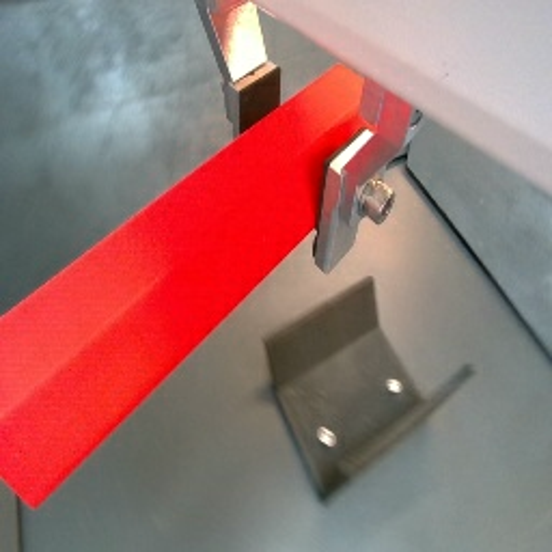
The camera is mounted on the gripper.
* **camera range to the spot at (20, 451):** 81 millimetres
* **estimated depth of the spot at (318, 333):** 308 millimetres
* **the spot at (72, 296) or the spot at (387, 313) nearer camera:** The spot at (72, 296)
